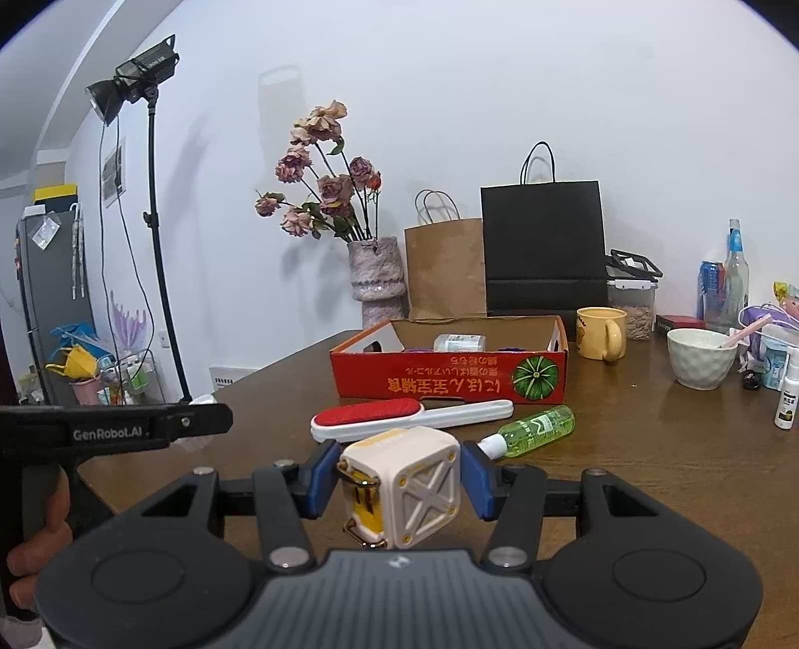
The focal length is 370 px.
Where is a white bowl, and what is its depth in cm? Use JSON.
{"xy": [700, 366], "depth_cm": 38.3}
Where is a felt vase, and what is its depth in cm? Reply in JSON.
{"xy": [375, 262], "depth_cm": 84.9}
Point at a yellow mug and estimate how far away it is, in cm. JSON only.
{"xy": [600, 325], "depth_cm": 55.9}
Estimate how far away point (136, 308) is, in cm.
167.0
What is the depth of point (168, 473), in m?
0.371
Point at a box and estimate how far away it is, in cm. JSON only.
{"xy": [387, 361], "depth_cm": 50.7}
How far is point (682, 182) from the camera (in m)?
0.581
